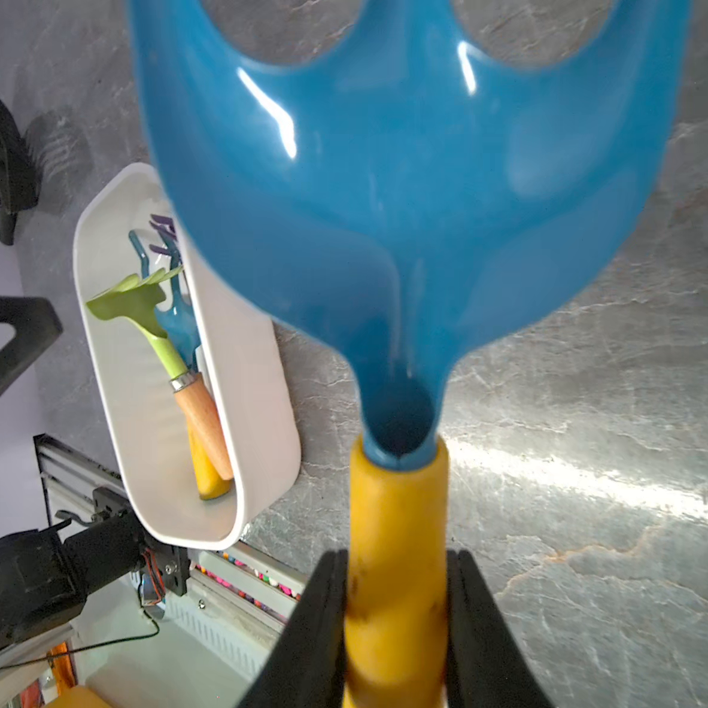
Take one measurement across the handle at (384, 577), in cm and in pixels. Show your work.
True size ≈ 1.7 cm
Opposite edges: (347, 577), (445, 577)
Size in the image = 445 - 347 = 98 px
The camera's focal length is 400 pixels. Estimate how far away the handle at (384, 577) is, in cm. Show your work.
Distance = focal length * true size / size in the image = 400 * 1.7 / 98 = 6.9 cm
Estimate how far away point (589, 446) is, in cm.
19.6
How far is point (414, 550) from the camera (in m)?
0.066
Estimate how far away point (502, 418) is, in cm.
21.8
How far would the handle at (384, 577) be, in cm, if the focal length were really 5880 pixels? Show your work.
Distance = focal length * true size / size in the image = 5880 * 1.7 / 98 = 102.0 cm
